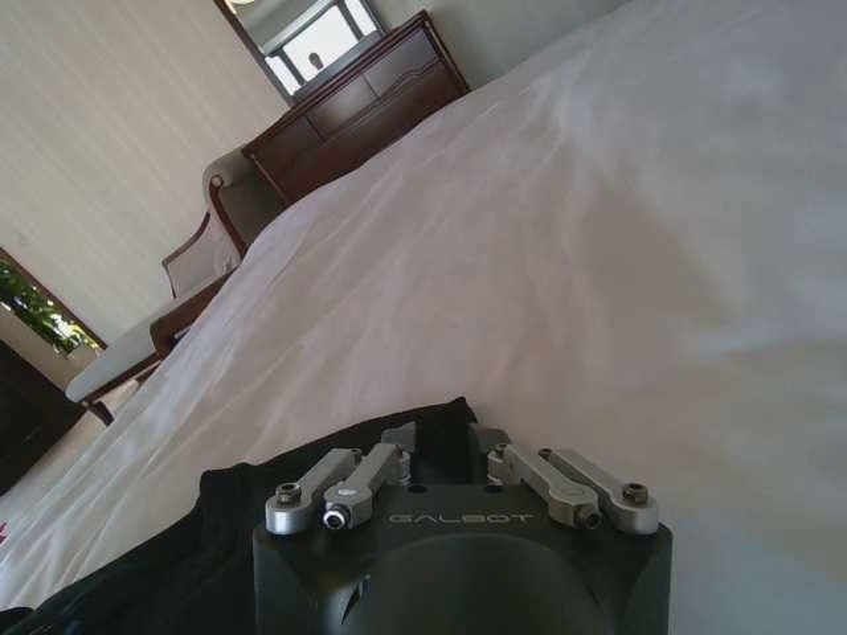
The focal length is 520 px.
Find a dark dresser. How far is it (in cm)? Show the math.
Position in the image: (406, 76)
Edges: (264, 173), (446, 50)
Size in the image = sqrt((446 - 264)^2 + (173 - 50)^2) = 220 px
Actual size: about 111.5 cm
Depth = focal length * actual size / size in the image = 520 * 111.5 / 220 = 263.5 cm
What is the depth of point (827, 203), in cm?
21.2
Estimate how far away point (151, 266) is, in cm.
360.5
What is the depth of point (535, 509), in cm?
12.7
